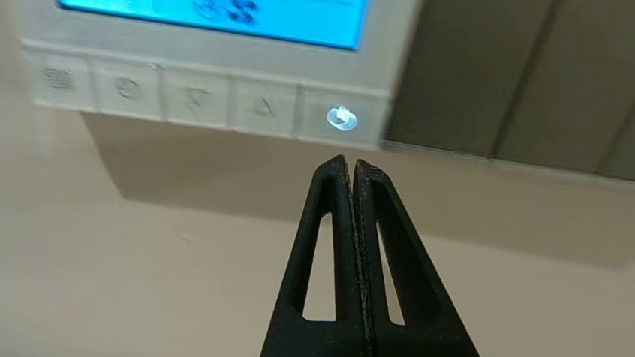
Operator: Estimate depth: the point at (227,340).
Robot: 209 millimetres
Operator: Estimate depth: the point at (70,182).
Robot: 155 millimetres
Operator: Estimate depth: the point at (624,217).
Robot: 158 millimetres
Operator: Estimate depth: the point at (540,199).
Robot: 155 millimetres
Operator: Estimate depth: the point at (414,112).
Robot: 118 millimetres
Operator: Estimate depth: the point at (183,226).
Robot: 166 millimetres
